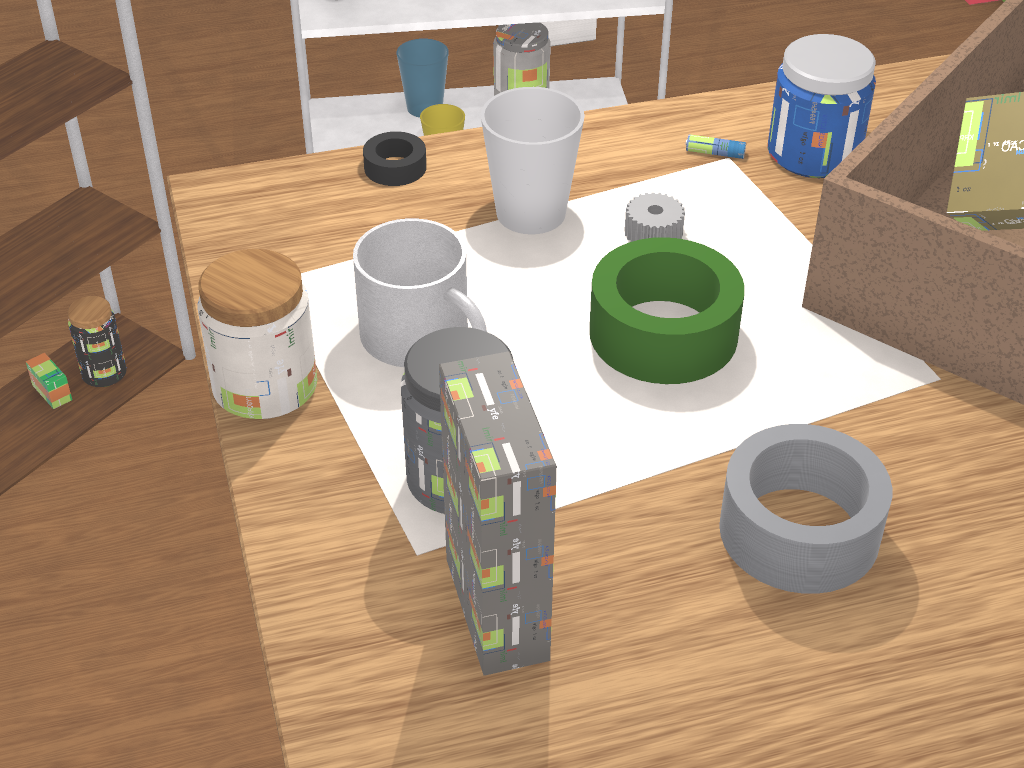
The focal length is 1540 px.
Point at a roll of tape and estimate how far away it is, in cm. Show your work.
Position in the image: (660, 338)
Edge pixels: (591, 303), (740, 318)
Apparent span = sqrt((740 - 591)**2 + (318 - 303)**2) = 150 px
Actual span ~ 10.7 cm
Distance = focal length * actual span / apparent span = 1540 * 10.7 / 150 = 109.9 cm
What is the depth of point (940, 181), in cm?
129.8
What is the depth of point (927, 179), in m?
1.28
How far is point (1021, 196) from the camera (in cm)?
112.7
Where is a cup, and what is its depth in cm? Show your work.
Position in the image: (531, 166)
Edge pixels: (532, 87), (532, 233)
Apparent span = 233 - 87 = 146 px
Actual span ~ 11.6 cm
Distance = focal length * actual span / apparent span = 1540 * 11.6 / 146 = 122.4 cm
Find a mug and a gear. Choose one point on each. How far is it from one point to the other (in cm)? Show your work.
Mug: at (410, 306), depth ~ 109.1 cm
Gear: at (654, 217), depth ~ 122.7 cm
Offset across the image ~ 20.1 cm
Depth offset = 122.7 - 109.1 = 13.6 cm
Distance = sqrt(offset across the image**2 + depth offset**2) = sqrt(20.1**2 + 13.6**2) = 24.3 cm
